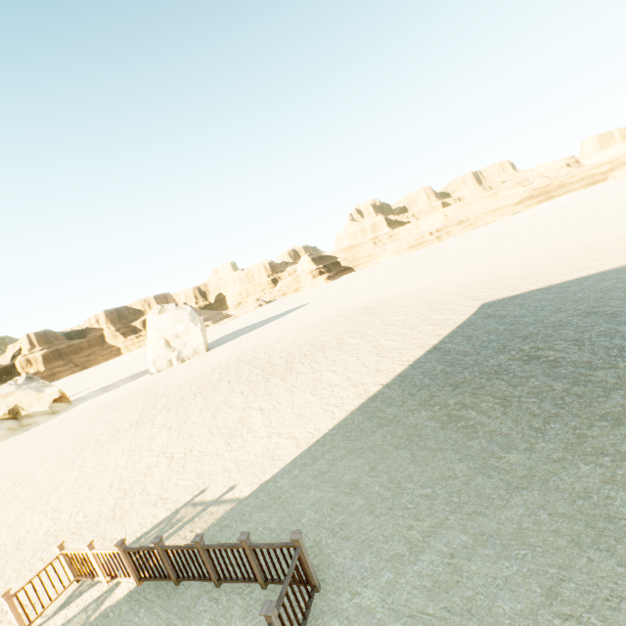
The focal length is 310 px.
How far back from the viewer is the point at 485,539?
480 cm

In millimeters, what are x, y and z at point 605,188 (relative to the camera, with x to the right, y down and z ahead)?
(53436, -22748, 57094)

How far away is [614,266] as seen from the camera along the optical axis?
49.0 feet

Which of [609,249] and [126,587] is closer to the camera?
[126,587]

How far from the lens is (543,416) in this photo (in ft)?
22.7

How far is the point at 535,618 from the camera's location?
3711 millimetres

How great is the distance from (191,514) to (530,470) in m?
7.76

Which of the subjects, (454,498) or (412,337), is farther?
(412,337)

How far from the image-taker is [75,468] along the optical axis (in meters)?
14.4

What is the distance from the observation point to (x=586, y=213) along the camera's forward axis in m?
36.5

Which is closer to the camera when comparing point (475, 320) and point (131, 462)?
point (131, 462)

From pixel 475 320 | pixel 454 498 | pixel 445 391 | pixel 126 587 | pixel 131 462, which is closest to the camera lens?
pixel 454 498

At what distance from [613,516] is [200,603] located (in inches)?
264

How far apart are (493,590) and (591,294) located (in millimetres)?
12985

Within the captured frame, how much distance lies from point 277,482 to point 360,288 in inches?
1532

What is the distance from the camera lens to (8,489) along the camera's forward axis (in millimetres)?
14812

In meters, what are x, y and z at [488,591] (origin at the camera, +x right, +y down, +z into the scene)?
(2.32, 3.68, 4.14)

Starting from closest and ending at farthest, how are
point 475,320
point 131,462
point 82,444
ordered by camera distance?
point 131,462
point 475,320
point 82,444

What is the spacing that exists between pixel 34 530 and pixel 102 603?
20.4 feet

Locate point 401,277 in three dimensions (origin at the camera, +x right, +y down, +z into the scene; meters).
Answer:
(11.41, -4.60, 40.34)

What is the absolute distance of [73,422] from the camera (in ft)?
81.5

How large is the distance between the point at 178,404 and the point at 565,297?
808 inches

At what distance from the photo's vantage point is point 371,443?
8.20 meters
